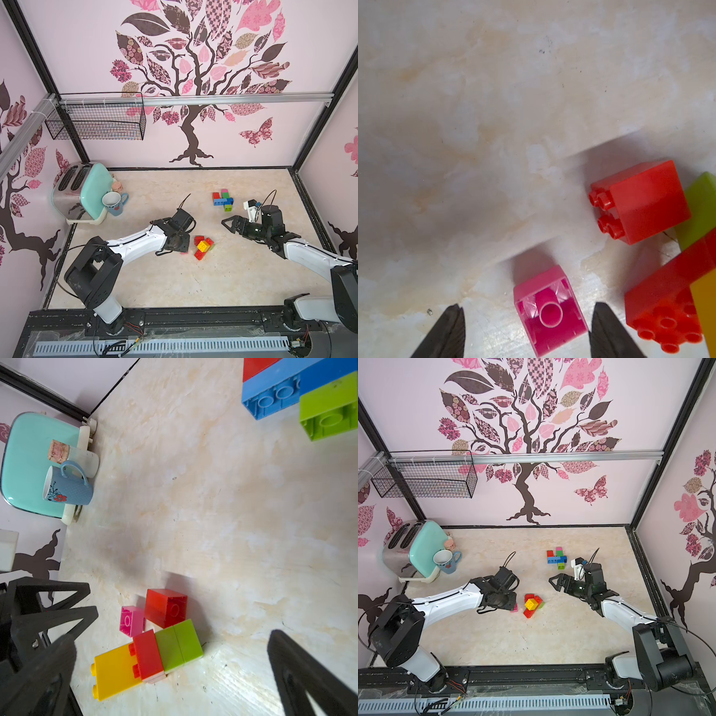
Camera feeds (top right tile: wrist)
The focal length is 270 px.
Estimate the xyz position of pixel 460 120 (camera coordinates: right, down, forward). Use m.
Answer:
(-0.048, -0.035, 0.165)

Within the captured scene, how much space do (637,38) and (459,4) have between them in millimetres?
118

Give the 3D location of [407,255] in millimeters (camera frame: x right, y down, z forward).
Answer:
(-80, 44, 162)

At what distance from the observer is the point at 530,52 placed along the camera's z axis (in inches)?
6.73

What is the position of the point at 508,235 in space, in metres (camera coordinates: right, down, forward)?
(-0.018, 0.033, 0.170)

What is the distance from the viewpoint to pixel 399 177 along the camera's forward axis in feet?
0.527

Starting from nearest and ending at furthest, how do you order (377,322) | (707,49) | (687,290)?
1. (687,290)
2. (377,322)
3. (707,49)

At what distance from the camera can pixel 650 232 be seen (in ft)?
0.490

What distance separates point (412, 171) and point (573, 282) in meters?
0.121

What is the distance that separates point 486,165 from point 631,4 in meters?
0.140

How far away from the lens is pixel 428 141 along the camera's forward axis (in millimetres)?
163

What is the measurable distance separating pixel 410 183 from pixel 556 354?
0.137 metres

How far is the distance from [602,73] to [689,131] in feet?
0.227

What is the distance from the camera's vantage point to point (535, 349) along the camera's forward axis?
14.9 centimetres

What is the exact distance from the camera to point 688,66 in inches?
7.30

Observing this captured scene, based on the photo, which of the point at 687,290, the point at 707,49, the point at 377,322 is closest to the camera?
the point at 687,290

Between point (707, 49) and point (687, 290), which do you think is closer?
point (687, 290)

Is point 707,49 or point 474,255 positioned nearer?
point 474,255

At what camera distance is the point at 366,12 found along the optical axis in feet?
0.516

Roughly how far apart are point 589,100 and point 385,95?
129 millimetres

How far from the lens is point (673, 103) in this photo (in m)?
0.184

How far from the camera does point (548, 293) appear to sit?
155 millimetres

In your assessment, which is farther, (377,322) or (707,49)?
(707,49)
